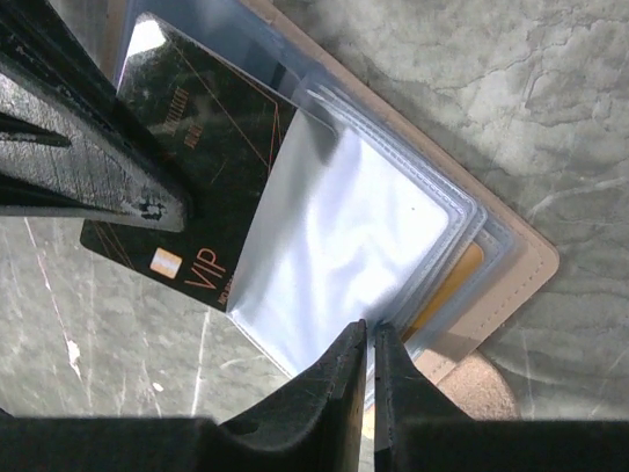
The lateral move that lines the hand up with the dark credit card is 4.3 cm left.
